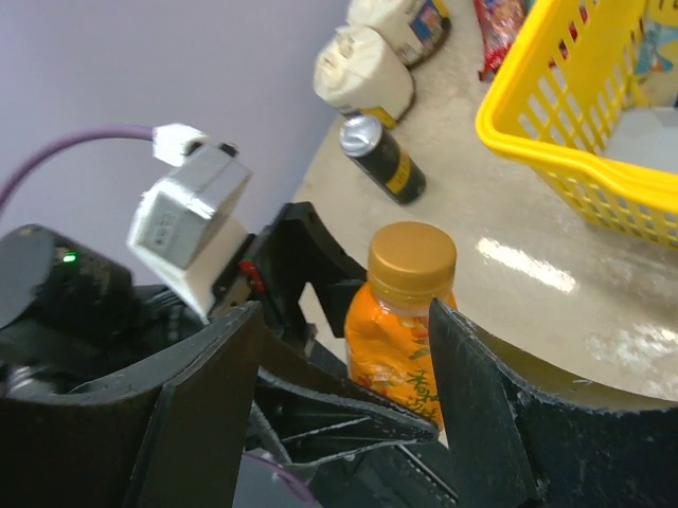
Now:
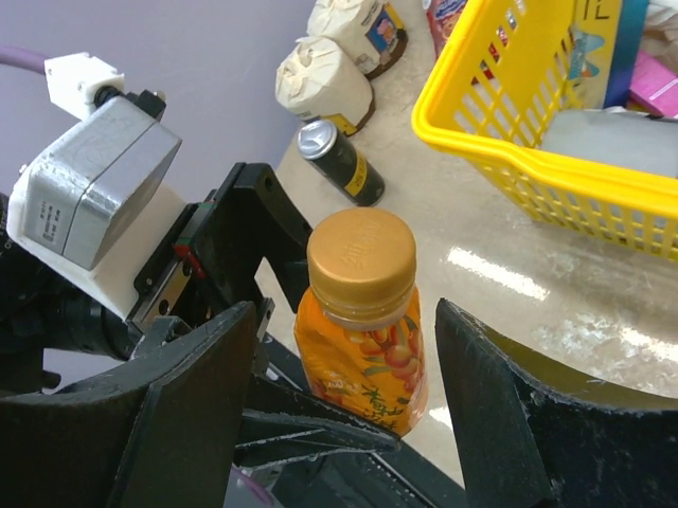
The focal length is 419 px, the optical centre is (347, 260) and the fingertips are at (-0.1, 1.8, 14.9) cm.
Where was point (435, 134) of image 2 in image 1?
[501, 140]
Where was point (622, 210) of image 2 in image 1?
out of view
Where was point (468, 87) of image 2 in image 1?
[535, 88]
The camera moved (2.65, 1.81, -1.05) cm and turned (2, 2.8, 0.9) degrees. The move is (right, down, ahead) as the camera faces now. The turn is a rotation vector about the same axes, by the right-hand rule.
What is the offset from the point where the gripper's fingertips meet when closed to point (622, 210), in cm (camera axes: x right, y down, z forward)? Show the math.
Same point in image 1: out of view, so can't triangulate
Estimated depth ≈ 29.9 cm
Right of the camera ≈ 19.9 cm
Down from the camera ≈ -3.7 cm
Offset = (right, down, depth) - fingertips = (19.9, -3.7, 29.9) - (-0.1, 1.8, 14.9) = (20.0, -5.5, 15.0) cm
Between the fingers? no
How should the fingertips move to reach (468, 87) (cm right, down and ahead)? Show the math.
Same point in image 1: (535, 88)
Lens distortion: small
Corrected for the turn = (535, 88) rotated by (-2, -2.8, -0.9) degrees = (506, 105)
Shift in x = 506 - 468 = 38 px
Pixels from centre = 506 - 347 = 159 px
Depth = (focal length * move right - pixels from centre * move ahead) / shift = (419 * 2.65 - 159 * (-1.05)) / 38 = (1110.35 - (-166.95)) / 38 = 1277.3 / 38 = 33.6 cm
Right of the camera ≈ 9.9 cm
Down from the camera ≈ -14.1 cm
Offset = (right, down, depth) - fingertips = (9.9, -14.1, 33.6) - (-0.1, 1.8, 14.9) = (10.0, -15.9, 18.7) cm
Between the fingers? no
